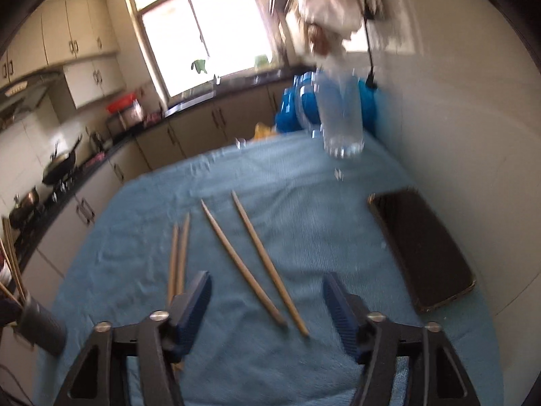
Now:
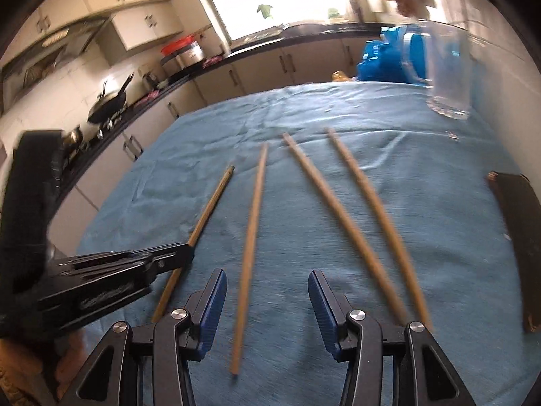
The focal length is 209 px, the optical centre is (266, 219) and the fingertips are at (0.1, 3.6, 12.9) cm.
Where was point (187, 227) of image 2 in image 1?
[141, 281]
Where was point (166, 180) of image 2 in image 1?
[120, 246]
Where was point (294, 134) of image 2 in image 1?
[210, 200]
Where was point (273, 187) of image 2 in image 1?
[195, 245]
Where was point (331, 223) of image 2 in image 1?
[231, 265]
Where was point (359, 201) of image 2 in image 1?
[250, 248]
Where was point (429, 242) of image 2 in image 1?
[303, 267]
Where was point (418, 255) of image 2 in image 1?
[293, 277]
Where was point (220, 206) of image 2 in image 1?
[161, 263]
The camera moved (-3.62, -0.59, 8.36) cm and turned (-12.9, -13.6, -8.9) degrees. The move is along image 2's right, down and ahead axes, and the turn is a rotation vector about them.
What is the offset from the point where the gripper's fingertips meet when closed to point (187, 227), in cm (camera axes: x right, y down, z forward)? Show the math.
In image 1: (141, 281)
Lens distortion: too large to triangulate
Depth by eye ≈ 20.2 cm
Right of the camera ≈ -8.0 cm
Down from the camera ≈ 0.7 cm
Offset = (right, down, depth) - fingertips = (-8.0, 0.7, 20.2) - (0.1, 3.6, 12.9) = (-8.1, -2.9, 7.3) cm
Between the fingers? no
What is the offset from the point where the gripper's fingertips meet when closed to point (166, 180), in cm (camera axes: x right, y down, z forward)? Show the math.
In image 1: (120, 246)
Lens distortion: too large to triangulate
Depth by eye ≈ 28.2 cm
Right of the camera ≈ -14.9 cm
Down from the camera ≈ -5.8 cm
Offset = (right, down, depth) - fingertips = (-14.9, -5.8, 28.2) - (0.1, 3.6, 12.9) = (-15.0, -9.4, 15.3) cm
Between the fingers? no
